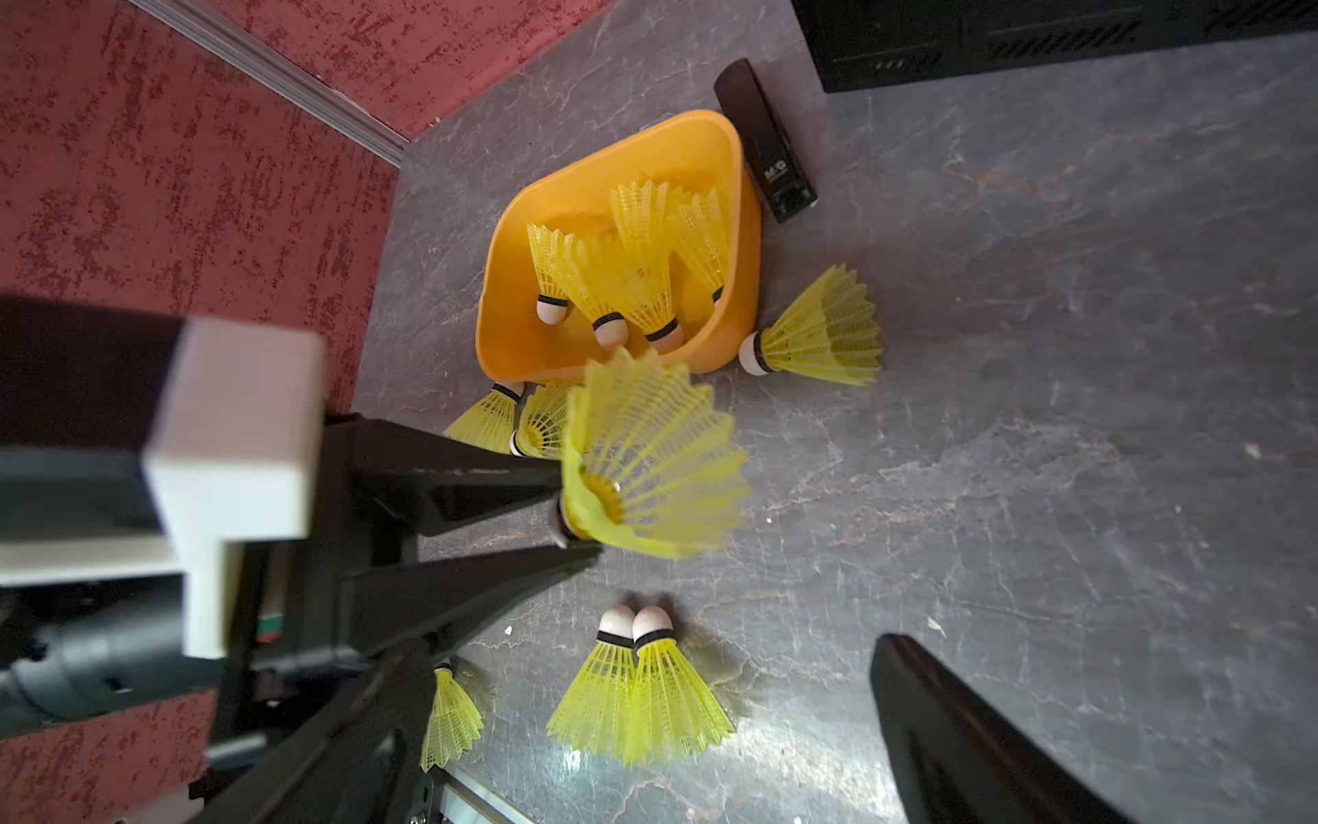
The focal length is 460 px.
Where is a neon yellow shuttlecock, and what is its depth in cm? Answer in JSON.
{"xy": [821, 341], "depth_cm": 24.0}
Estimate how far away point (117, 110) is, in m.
0.54
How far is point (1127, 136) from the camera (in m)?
0.23
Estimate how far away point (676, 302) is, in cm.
36.3
